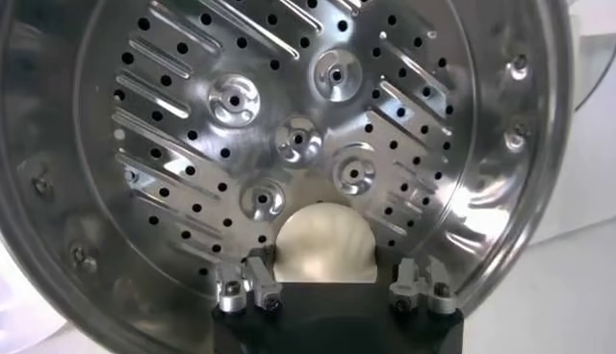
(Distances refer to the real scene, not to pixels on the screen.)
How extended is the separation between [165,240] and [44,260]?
0.272ft

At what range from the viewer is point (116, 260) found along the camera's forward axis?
20.8 cm

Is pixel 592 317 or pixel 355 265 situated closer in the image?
pixel 355 265

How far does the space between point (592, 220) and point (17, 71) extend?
0.699 metres

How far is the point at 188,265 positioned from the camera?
0.241 meters

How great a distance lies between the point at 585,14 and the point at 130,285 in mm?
490

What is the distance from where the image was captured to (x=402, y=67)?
22.4 cm

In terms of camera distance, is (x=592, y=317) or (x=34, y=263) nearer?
(x=34, y=263)

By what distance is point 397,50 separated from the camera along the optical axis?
22.1 cm

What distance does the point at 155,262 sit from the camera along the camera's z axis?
0.235 m

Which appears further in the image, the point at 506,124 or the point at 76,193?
the point at 506,124

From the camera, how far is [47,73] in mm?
163

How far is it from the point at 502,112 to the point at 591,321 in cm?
31.2

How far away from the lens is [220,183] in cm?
22.8

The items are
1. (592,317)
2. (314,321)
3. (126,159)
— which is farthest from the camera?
(592,317)

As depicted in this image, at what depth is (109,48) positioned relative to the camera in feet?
0.616

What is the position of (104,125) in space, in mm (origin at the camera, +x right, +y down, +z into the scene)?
(-131, -35, 200)

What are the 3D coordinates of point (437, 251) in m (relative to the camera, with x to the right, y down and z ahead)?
(0.098, 0.055, 0.248)

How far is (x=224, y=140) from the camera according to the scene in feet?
0.719

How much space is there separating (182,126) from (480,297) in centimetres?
22.3

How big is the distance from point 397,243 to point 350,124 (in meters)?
0.108

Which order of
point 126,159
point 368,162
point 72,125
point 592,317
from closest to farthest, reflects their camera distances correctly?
point 72,125 → point 126,159 → point 368,162 → point 592,317

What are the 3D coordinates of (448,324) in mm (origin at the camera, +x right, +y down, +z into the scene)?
(59, 62, 138)
